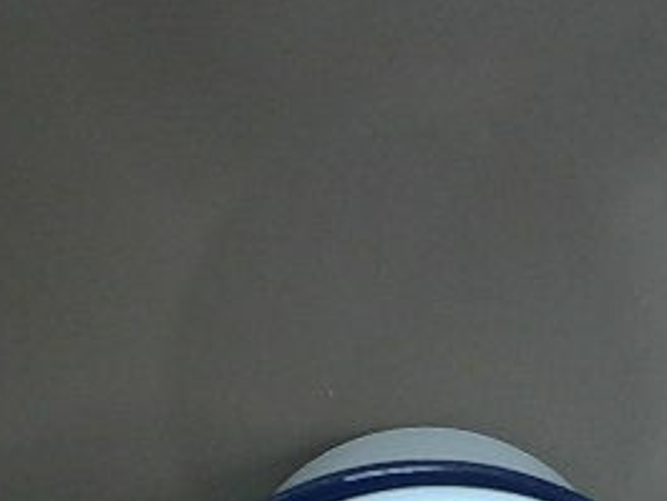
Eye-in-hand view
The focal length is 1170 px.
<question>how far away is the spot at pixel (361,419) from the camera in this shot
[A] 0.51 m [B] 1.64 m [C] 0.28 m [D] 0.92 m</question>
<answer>C</answer>
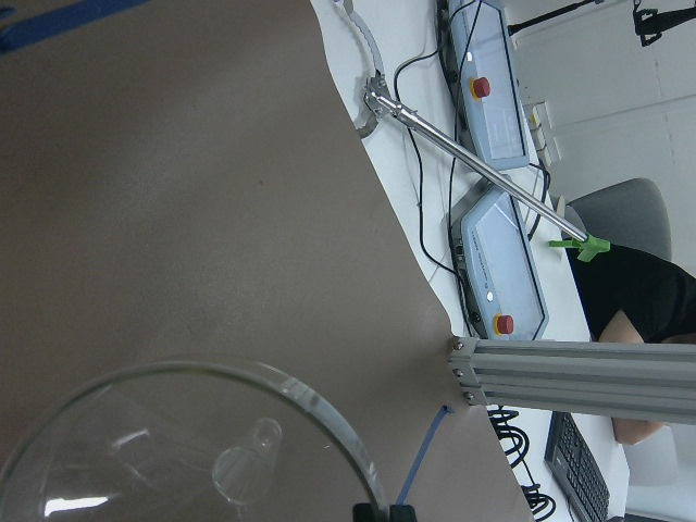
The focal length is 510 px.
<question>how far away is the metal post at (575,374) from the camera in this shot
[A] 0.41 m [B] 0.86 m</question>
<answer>A</answer>
